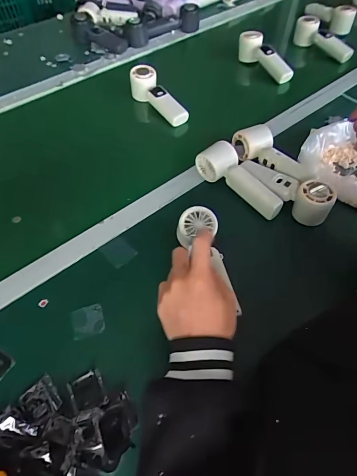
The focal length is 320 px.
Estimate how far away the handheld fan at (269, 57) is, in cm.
78.5
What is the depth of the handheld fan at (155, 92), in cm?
69.6
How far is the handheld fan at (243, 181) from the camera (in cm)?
53.7
